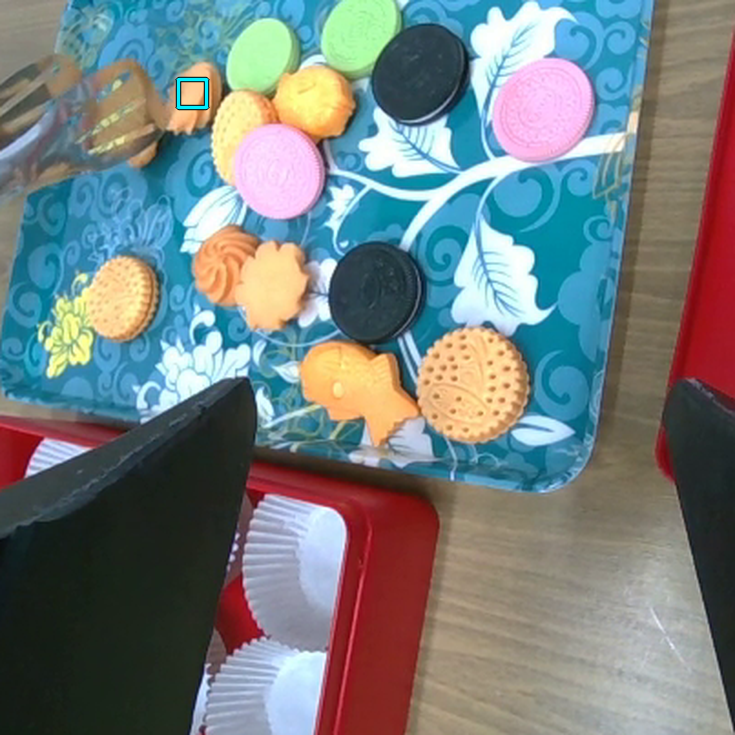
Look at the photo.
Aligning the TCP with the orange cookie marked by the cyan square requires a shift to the left.
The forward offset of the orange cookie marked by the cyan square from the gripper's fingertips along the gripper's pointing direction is 280 millimeters.
